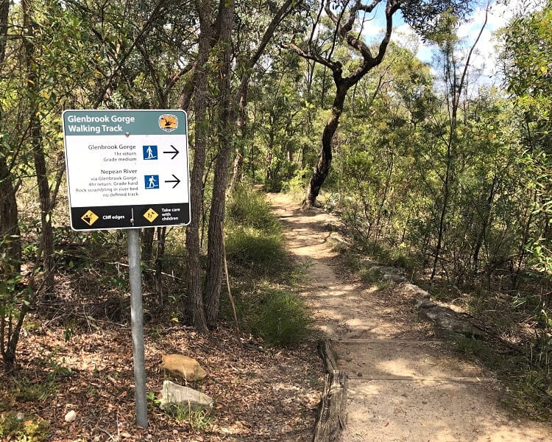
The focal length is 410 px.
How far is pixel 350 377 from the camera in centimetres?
420

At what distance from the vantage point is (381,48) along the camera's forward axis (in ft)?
32.8

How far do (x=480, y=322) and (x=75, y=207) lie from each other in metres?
5.35

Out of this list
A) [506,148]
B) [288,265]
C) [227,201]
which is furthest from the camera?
[227,201]

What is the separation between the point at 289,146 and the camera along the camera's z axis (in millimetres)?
18203

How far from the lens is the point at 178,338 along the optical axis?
14.1 feet

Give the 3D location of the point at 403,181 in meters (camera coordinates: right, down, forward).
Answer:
(2.60, -0.80, 8.28)

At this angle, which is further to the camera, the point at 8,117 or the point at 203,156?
the point at 203,156

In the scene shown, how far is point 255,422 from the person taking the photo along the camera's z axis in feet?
11.0

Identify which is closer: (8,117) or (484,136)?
(8,117)

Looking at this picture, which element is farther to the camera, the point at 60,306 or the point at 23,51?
the point at 60,306

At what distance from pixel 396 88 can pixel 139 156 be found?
56.9 feet

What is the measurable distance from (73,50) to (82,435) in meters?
2.49

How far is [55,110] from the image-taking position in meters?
3.11

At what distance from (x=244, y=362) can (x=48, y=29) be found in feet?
11.2

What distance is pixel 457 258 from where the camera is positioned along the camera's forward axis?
23.9 ft

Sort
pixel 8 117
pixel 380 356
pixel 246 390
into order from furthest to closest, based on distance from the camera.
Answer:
1. pixel 380 356
2. pixel 246 390
3. pixel 8 117

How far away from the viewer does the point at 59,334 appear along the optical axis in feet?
12.0

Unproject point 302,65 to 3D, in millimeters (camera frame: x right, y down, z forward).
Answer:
(1417, -8173, 21484)

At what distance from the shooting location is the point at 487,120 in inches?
243

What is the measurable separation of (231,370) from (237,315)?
118 cm

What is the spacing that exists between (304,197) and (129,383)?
11.9 meters

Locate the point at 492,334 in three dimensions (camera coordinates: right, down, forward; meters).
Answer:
(2.63, 1.38, 4.94)
